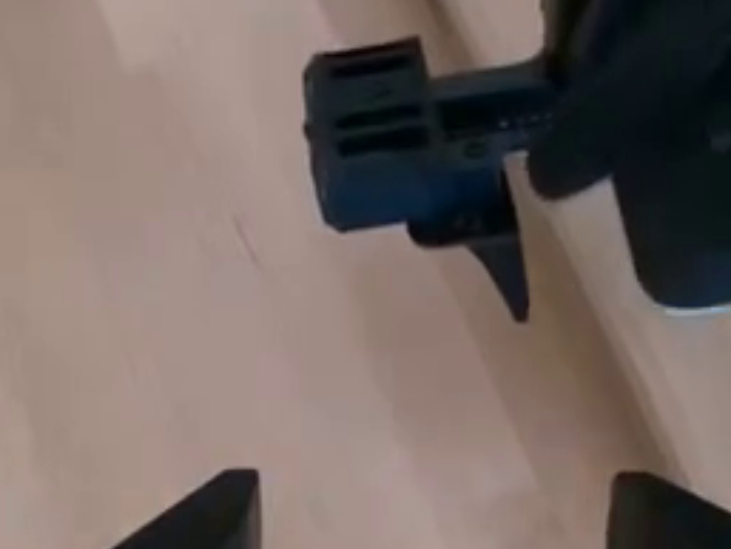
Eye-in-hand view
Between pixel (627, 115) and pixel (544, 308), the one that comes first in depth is pixel (627, 115).
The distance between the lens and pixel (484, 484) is 38.3 cm.
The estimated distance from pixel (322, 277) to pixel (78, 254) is 10.6 cm.
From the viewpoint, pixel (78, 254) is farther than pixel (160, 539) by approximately 31.2 cm.
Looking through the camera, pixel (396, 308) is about 40.0 cm away.
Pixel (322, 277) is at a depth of 40.1 cm.
